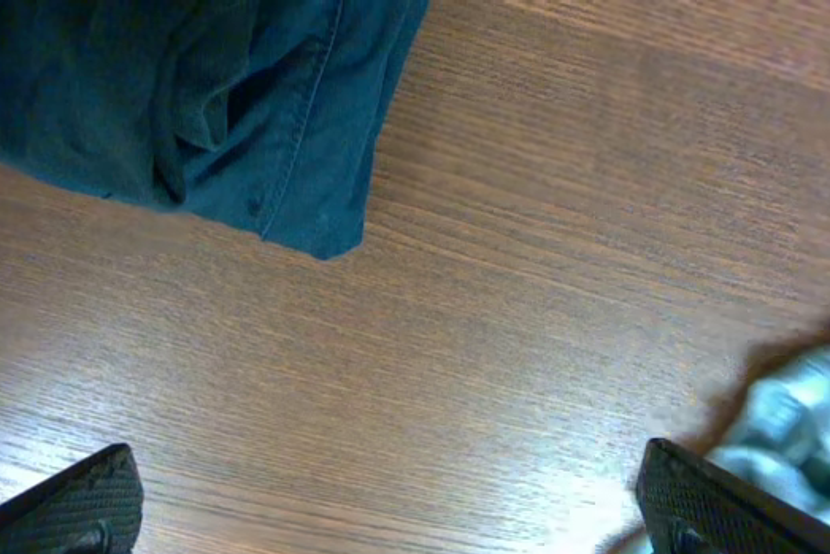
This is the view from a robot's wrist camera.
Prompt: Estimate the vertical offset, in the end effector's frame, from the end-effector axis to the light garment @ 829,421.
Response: Down 9.3 cm.

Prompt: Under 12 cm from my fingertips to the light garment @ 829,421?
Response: No.

